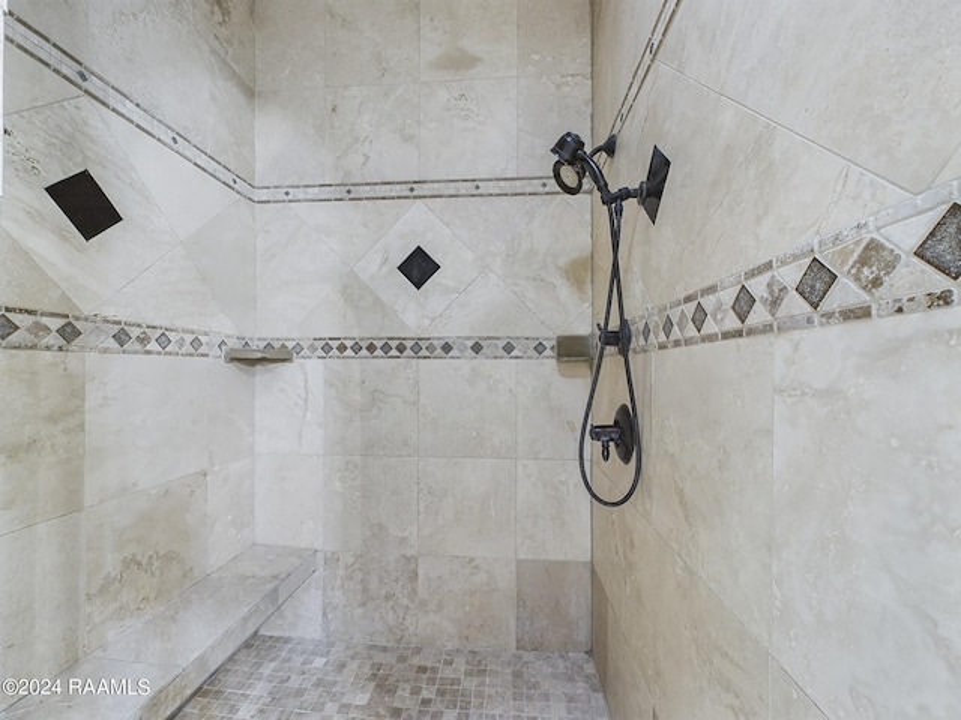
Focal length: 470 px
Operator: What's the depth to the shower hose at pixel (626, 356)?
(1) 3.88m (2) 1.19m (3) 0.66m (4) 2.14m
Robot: 2
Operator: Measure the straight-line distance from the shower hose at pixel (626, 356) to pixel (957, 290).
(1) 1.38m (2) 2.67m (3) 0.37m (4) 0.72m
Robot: 4
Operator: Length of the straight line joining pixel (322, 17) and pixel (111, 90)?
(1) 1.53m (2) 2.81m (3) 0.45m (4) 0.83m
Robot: 4
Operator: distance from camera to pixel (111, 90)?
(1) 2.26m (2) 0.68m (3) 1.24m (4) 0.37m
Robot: 3
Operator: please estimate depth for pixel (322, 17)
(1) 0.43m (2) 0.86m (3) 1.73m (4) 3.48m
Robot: 3
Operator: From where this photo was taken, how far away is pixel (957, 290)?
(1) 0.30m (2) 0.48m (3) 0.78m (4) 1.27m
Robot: 2
